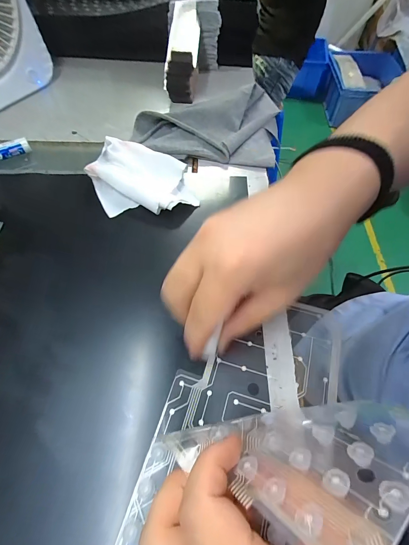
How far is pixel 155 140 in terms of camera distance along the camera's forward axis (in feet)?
1.129

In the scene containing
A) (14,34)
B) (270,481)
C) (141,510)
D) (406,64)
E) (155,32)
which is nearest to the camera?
(270,481)

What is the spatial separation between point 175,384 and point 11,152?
0.322 metres

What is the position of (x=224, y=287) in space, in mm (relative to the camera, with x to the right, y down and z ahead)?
(10, 8, 146)

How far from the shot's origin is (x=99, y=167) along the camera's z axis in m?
0.293

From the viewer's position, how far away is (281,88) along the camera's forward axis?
108.7 centimetres

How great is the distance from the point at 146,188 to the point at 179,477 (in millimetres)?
244

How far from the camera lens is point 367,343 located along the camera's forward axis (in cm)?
35.2

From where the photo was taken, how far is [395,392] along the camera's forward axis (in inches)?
10.51

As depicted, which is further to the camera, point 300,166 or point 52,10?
point 52,10

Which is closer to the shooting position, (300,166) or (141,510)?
(141,510)

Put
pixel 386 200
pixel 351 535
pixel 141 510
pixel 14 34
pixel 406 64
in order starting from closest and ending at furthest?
pixel 351 535 → pixel 141 510 → pixel 386 200 → pixel 14 34 → pixel 406 64

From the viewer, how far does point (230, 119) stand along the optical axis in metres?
0.351

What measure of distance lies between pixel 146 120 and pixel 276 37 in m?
0.924

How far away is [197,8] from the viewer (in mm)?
395

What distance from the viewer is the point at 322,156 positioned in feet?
0.636

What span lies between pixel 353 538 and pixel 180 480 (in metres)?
0.080

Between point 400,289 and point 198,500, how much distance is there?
691 millimetres

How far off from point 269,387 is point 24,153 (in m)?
0.366

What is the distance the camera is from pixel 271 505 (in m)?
0.120

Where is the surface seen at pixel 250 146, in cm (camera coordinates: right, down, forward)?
(5.5, -15.3, 34.3)

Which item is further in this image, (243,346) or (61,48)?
(61,48)

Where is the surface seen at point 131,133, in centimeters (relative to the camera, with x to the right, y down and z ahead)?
(-9.4, -18.1, 36.5)
